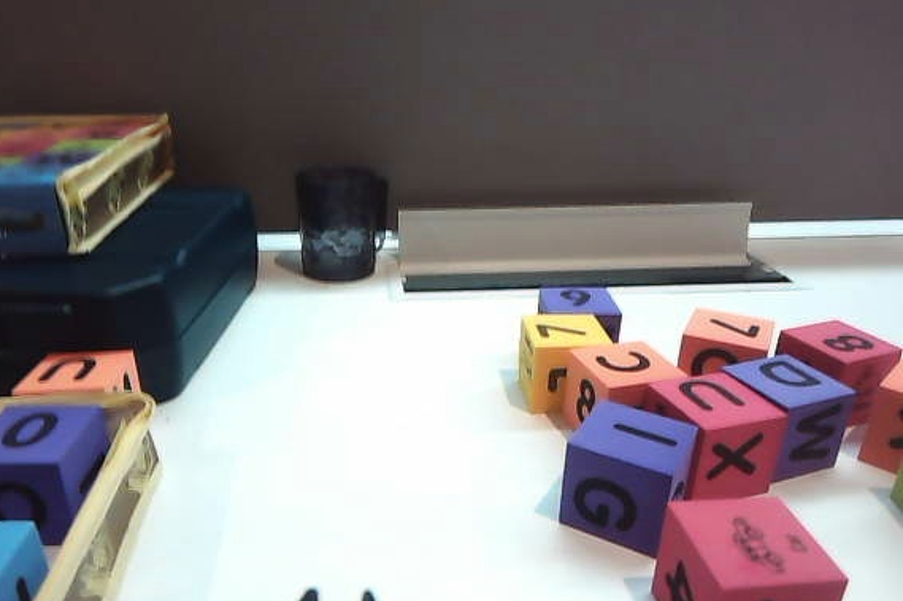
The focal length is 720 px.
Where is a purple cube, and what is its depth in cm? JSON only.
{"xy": [816, 403], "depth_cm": 39.1}
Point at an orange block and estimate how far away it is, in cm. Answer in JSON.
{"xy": [65, 371], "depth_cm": 42.6}
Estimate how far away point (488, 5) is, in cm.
68.1
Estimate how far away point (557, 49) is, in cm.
70.3
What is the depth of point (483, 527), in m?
0.373
